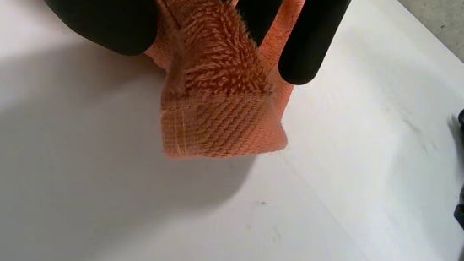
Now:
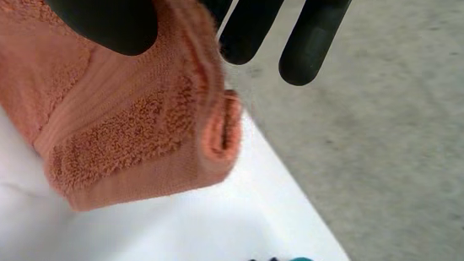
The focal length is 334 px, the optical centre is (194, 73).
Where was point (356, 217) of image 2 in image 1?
out of view
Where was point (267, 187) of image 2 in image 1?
[433, 51]
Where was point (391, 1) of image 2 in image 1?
out of view
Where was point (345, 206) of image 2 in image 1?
out of view
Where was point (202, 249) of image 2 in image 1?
[402, 92]
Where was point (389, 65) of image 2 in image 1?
out of view
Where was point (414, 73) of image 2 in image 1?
out of view
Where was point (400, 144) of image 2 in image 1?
out of view
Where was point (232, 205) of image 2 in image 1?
[410, 57]
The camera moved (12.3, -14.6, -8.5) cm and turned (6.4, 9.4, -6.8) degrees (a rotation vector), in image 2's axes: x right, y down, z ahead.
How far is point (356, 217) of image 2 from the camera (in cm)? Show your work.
Same point in image 1: out of view, so can't triangulate
Estimated depth ≈ 63.2 cm
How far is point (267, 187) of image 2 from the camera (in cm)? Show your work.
Same point in image 1: (433, 51)
Lens distortion: small
With the camera's turn undone = (433, 51) rotated by (-6.4, -9.4, 6.8) degrees = (358, 111)
Shift in x = 358 - 267 = 91 px
Pixels from centre = 358 - 194 = 164 px
Depth = (focal length × move right - pixels from centre × move ahead) / shift = (334 × 12.3 - 164 × (-8.5)) / 91 = (4108.2 - (-1394)) / 91 = 5502.2 / 91 = 60.5 cm
